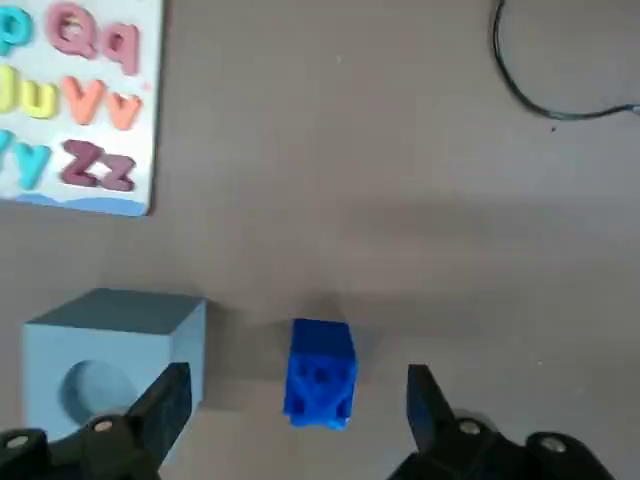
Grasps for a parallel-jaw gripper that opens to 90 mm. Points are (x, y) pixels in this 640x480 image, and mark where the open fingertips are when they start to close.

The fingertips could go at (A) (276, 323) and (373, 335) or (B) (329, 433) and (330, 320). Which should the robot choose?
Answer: B

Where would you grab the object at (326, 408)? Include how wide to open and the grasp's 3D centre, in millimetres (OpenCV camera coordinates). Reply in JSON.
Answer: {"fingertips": [[270, 371], [367, 381]], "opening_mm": 66, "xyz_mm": [-2, 89, 263]}

